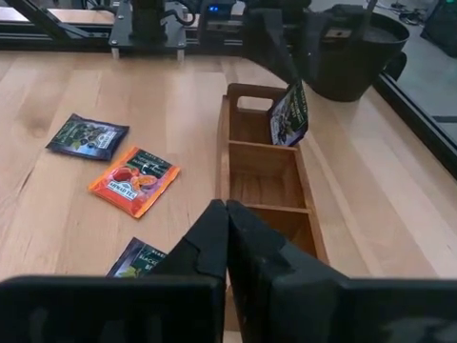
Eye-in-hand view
Question: The dark tea sachet at column 88, row 138: how wide?
1: 75 millimetres 2: 37 millimetres
Answer: 1: 75 millimetres

Question: I want to know how far the dark tea sachet at column 88, row 138 is from the camera.
1: 1123 millimetres 2: 362 millimetres 3: 638 millimetres 4: 205 millimetres
Answer: 2: 362 millimetres

